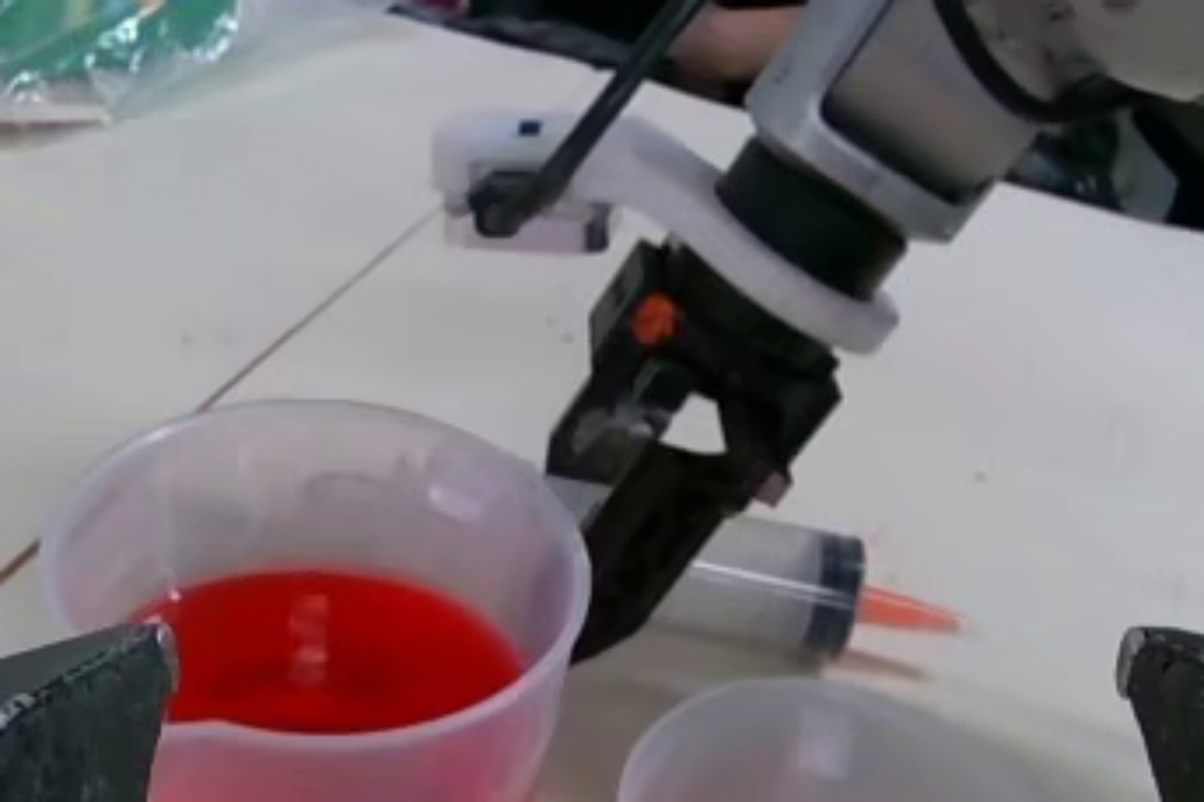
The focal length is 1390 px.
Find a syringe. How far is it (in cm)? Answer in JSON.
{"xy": [778, 586], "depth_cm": 36.6}
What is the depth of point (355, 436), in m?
0.270
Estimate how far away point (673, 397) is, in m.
0.322
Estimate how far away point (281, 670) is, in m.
0.286
